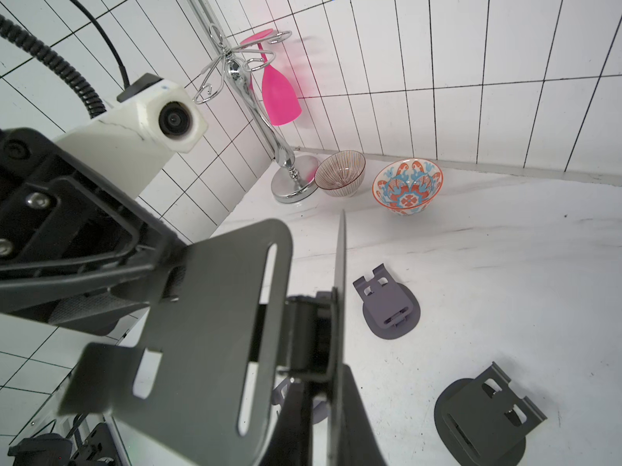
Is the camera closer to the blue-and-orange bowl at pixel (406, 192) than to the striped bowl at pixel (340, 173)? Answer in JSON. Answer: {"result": true}
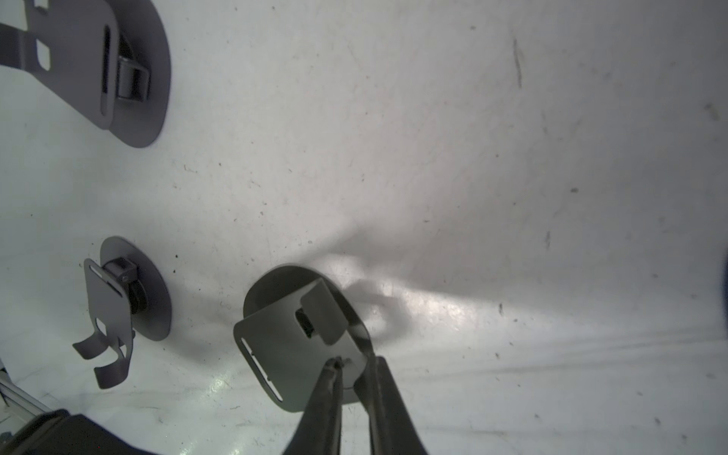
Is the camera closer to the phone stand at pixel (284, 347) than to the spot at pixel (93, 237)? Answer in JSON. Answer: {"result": true}
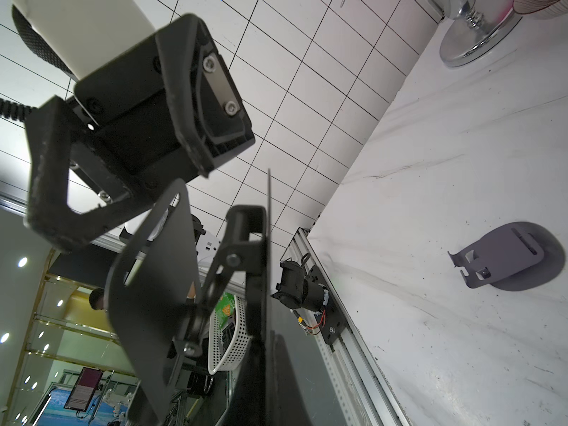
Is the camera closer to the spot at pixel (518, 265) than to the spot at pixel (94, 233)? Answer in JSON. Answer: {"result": false}
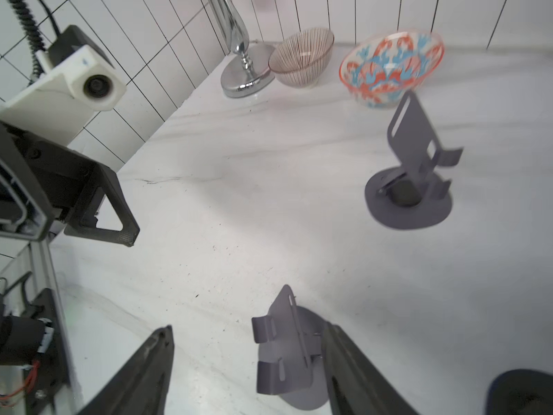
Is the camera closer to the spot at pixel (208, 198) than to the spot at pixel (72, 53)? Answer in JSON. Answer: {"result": false}
